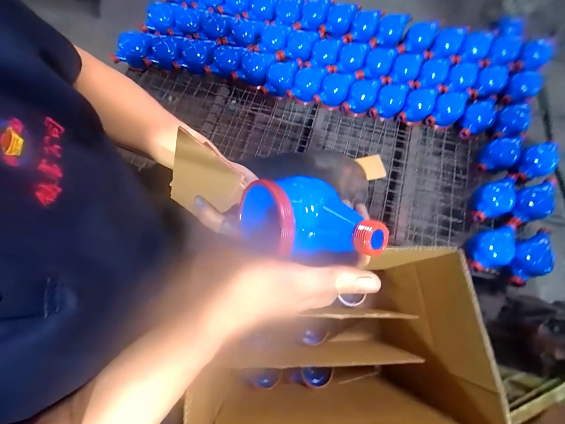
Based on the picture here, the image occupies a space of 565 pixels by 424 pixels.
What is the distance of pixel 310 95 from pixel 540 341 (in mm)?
784

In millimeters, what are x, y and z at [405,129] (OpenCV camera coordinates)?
(369, -248, 805)

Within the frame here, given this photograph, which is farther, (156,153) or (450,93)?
(450,93)

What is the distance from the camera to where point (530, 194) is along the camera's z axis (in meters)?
0.645

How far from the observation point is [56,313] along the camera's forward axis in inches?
7.50

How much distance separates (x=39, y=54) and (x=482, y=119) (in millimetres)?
888

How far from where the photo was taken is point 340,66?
2.653ft

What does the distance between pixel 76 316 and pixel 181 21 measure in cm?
95.7

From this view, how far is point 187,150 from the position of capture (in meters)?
0.259

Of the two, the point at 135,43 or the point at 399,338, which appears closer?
the point at 399,338

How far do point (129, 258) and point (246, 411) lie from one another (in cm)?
39.9

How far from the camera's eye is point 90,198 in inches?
9.40

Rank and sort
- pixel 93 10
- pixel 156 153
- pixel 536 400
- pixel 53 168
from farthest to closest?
1. pixel 93 10
2. pixel 536 400
3. pixel 156 153
4. pixel 53 168

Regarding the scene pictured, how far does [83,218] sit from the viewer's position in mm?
228

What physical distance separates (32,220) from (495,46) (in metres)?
1.094

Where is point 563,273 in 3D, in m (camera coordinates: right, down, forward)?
(0.821, 0.179, 0.781)

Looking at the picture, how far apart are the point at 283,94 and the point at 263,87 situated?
66 millimetres

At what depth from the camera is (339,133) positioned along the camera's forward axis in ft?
2.734

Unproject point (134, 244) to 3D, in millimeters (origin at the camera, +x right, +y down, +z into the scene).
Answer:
(-158, 34, 285)

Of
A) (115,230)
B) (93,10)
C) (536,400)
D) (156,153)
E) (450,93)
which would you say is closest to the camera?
(115,230)

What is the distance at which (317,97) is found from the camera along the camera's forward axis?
0.780 metres

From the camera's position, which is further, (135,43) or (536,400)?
(135,43)

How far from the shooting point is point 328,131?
2.764 feet
